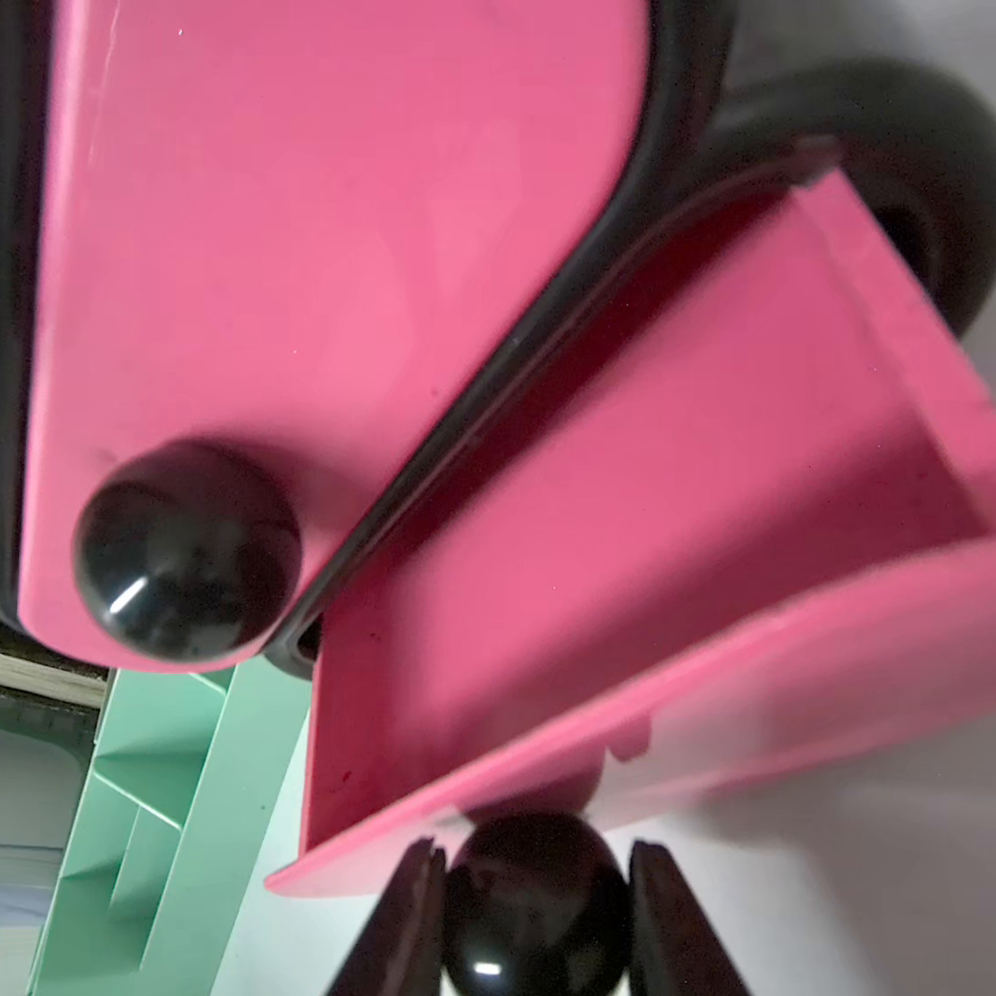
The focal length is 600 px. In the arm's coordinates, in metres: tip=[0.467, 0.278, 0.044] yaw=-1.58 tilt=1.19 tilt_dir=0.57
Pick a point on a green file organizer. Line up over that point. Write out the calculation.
Green file organizer: at (140, 977)
Where the gripper would land: (528, 876)
Gap right in the picture ~ -0.369 m
Gap up in the picture ~ -0.066 m
Picture right, in the arm's axes = (cos(yaw), sin(yaw)) = (cos(-1.58), sin(-1.58)) = (-0.009, -1.000)
Picture up, in the arm's axes = (-sin(yaw), cos(yaw)) = (1.000, -0.009)
Move = gap right * picture right + gap up * picture up = -0.369 * (-0.009, -1.000) + (-0.066) * (1.000, -0.009) = (-0.063, 0.370) m
New position = tip + move = (0.467, 0.278) + (-0.063, 0.370) = (0.404, 0.648) m
Distance to move = sqrt((-0.063)**2 + 0.370**2) = 0.375 m
Lined up already (within 0.02 m)? 0.375 >= 0.02, so no
